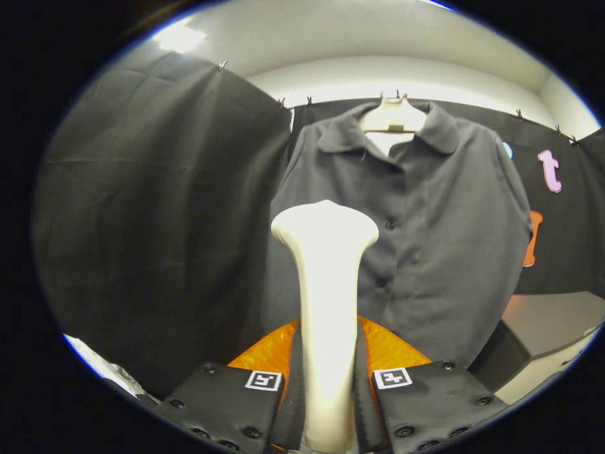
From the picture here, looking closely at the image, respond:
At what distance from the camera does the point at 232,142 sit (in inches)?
33.79

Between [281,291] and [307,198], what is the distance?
0.604 ft

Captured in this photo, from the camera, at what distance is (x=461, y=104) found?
0.750 meters

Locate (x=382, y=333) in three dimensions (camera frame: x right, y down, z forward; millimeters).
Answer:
(45, 73, 101)

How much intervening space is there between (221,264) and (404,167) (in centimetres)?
79.4

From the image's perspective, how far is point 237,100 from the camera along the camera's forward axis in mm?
847

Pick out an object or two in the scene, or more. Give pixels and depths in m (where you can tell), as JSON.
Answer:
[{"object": "cream hanger", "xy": [392, 119]}, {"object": "white garment steamer", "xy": [324, 278], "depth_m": 0.121}, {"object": "dark grey button-up shirt", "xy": [425, 239], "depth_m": 0.260}]

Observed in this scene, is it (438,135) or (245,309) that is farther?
(245,309)

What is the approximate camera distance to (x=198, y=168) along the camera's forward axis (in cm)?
70.4

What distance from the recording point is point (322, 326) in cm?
10.3

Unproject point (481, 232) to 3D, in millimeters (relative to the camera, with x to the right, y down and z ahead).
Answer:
(260, 7, 220)

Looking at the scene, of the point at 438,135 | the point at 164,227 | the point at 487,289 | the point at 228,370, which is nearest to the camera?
the point at 228,370

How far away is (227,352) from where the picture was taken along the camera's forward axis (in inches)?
31.43

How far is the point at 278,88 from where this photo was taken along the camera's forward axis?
145.4 centimetres

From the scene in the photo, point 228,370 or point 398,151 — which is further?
point 398,151

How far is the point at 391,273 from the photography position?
0.273 meters

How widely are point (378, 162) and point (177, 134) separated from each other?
28.41 inches

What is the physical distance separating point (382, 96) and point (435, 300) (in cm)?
47.6
